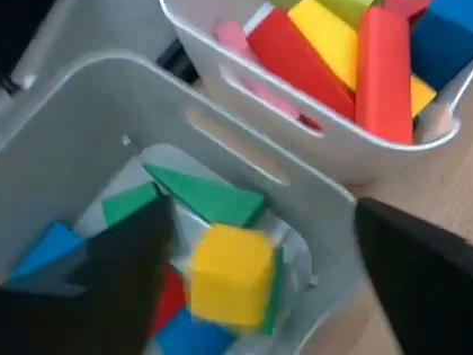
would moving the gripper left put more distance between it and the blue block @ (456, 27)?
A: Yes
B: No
A
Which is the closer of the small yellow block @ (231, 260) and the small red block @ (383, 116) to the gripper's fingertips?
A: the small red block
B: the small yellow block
B
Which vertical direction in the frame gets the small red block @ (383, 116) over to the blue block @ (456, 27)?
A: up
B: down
A
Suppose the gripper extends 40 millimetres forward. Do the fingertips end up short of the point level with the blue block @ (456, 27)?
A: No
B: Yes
B
